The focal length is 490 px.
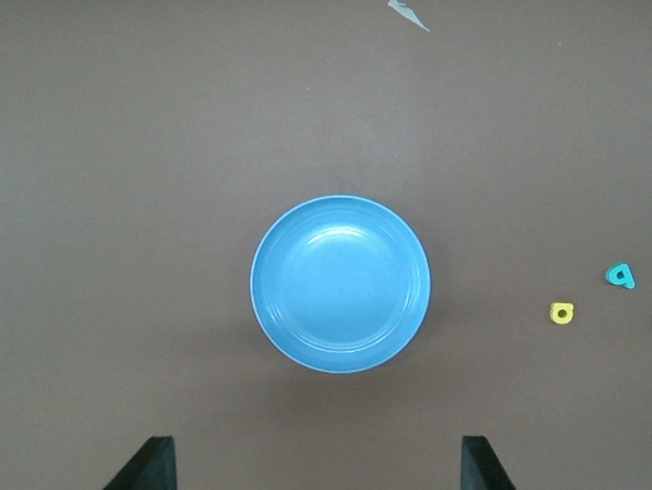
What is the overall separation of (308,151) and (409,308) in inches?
8.26

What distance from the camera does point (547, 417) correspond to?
1.830 feet

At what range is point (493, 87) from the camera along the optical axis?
537mm

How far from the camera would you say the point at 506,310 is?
0.552 metres

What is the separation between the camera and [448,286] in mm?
552

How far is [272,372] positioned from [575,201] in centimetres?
40.1

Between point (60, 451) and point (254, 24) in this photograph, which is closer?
point (254, 24)

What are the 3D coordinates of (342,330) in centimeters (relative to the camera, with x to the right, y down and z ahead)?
(1.9, 9.7, 55.1)

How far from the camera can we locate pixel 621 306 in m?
0.548

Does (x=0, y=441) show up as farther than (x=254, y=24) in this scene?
Yes

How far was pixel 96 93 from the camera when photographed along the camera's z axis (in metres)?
0.549

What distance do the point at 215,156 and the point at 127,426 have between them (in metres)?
0.332

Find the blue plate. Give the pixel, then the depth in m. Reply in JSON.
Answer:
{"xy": [338, 283], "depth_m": 0.550}

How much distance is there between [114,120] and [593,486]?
0.707 meters

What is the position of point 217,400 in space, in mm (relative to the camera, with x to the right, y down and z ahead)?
(-127, 182, 567)

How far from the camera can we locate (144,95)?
1.796ft

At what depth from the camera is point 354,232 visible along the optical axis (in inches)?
21.50
